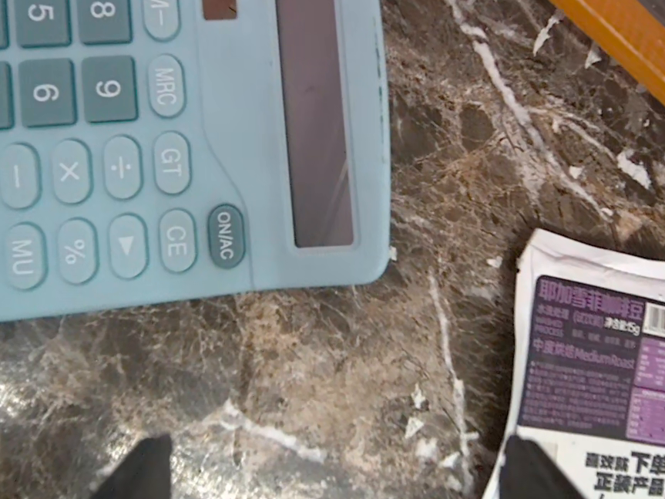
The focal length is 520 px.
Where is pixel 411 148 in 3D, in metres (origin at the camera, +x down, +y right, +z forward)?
(-0.037, 0.030, 0.197)

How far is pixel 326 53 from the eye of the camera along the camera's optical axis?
0.14 metres

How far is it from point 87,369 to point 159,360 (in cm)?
2.2

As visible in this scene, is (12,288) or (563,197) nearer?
(12,288)

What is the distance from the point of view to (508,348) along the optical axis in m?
0.22

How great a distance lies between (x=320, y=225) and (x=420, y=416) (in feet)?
0.31

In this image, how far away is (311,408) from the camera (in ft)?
0.64

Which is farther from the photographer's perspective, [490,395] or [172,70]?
[490,395]

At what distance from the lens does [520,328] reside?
0.674ft

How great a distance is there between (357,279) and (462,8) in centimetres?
11.7

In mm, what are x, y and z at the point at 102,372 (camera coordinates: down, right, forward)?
(36, -74, 174)

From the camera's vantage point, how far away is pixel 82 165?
14.5 cm

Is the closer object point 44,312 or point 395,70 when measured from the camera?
point 44,312

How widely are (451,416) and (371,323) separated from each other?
0.05m

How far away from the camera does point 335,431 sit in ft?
0.65

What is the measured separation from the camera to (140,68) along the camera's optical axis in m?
0.15

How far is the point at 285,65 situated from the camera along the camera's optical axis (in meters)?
0.15
